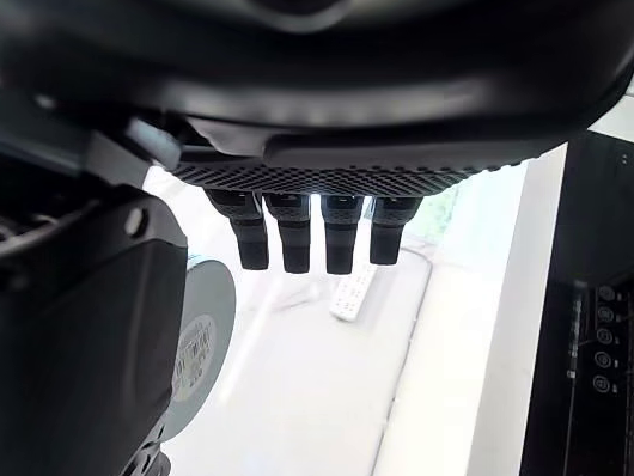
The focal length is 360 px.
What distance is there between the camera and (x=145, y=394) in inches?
2.80

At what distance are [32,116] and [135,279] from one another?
0.028m

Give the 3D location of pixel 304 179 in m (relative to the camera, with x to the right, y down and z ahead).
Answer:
(-0.003, -0.013, 0.082)

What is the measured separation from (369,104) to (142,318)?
0.053 meters

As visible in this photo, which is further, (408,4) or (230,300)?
(230,300)

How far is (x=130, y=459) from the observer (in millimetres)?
70

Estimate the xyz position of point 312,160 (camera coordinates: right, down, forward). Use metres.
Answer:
(-0.001, -0.014, 0.065)

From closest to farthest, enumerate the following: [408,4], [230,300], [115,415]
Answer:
1. [408,4]
2. [115,415]
3. [230,300]

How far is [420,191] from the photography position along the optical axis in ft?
0.299

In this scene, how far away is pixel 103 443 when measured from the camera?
0.061 meters

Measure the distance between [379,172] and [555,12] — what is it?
0.038 m

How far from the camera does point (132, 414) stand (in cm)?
6.7

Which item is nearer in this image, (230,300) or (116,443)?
(116,443)

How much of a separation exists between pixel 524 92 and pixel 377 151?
2.2 cm

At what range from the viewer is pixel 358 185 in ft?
0.283

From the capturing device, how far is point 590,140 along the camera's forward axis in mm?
395

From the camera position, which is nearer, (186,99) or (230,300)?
(186,99)

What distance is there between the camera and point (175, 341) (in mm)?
79

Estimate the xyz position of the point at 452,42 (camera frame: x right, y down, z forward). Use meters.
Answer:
(0.017, -0.024, 0.045)

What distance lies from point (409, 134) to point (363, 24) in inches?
0.73

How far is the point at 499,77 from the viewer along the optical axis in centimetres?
4.8

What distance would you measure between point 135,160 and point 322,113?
0.034 meters

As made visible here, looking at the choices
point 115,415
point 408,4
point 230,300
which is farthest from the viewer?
point 230,300
